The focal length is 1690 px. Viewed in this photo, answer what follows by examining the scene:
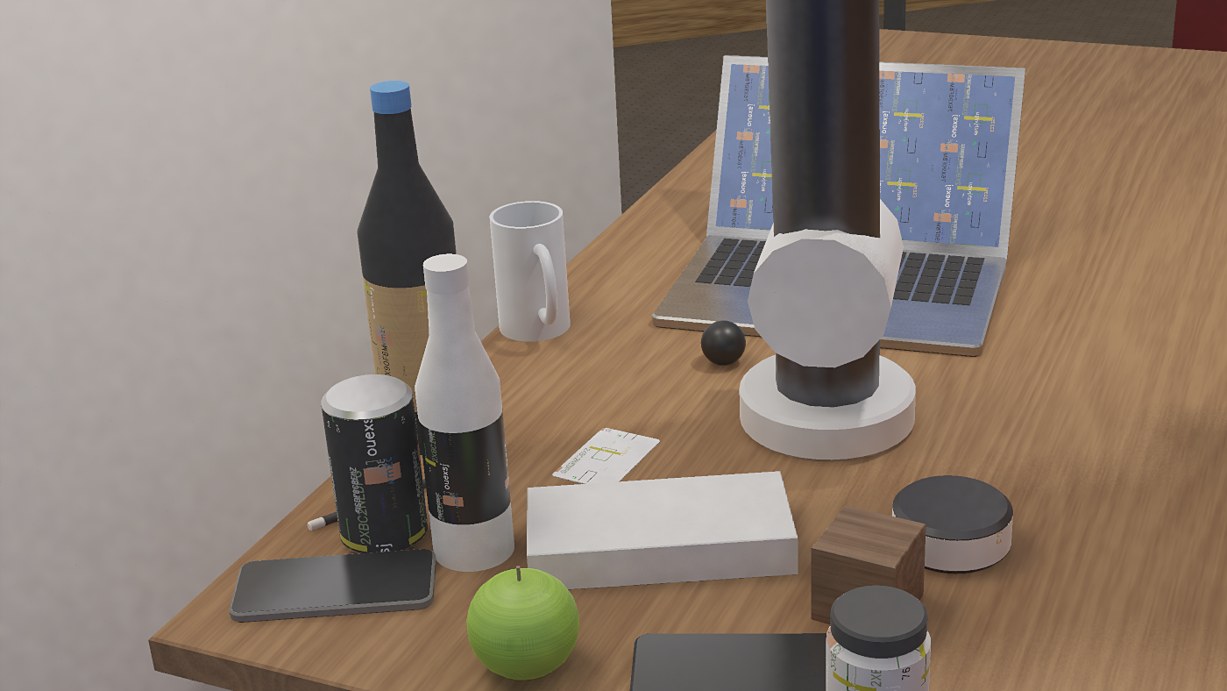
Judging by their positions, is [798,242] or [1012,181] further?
[1012,181]

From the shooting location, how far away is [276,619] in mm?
1181

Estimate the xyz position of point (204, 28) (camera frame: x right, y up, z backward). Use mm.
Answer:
(-413, 320, -1706)

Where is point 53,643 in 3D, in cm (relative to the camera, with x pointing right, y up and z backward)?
(-53.7, -28.6, -162.2)

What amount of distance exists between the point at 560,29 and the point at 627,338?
101.0cm

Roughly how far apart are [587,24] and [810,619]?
1.555m

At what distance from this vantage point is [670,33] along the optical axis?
15.145 ft

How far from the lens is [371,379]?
48.86 inches

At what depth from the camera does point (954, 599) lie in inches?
45.86

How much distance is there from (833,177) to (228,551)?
915mm

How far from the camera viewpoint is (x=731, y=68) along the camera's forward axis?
5.714ft

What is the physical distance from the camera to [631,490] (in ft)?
4.118

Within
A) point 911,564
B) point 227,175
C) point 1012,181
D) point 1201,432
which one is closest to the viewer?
point 911,564

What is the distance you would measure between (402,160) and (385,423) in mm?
220

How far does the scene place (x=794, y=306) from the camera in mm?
1298

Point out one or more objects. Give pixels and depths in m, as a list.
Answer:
- bottle (462, 429): 1.174 m
- box (662, 530): 1.203 m

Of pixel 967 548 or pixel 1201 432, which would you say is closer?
pixel 967 548

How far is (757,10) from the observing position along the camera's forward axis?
4.653m
